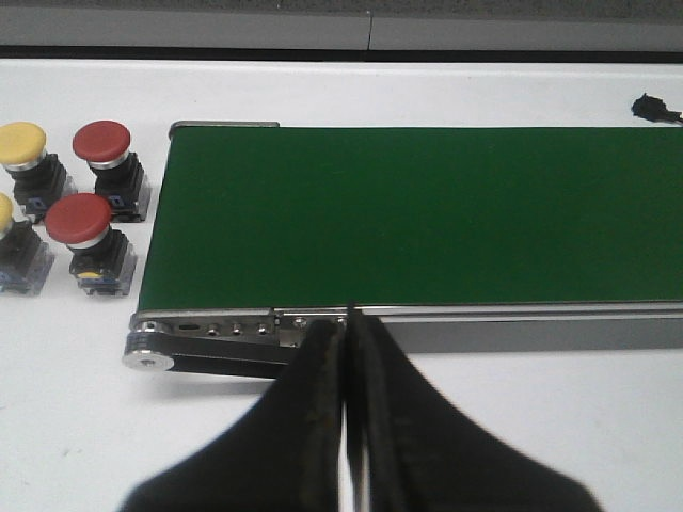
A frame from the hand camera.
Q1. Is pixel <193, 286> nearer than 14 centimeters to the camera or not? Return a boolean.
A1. false

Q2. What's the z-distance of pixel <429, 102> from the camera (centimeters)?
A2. Roughly 52.0 centimeters from the viewpoint.

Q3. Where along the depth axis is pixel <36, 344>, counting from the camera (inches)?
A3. About 14.1 inches from the camera.

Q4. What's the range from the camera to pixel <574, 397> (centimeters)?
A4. 35.8 centimeters or so.

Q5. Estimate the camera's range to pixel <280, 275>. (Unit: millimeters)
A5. Pixel <280, 275> sits about 319 millimeters away.

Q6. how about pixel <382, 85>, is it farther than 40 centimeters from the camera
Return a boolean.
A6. true

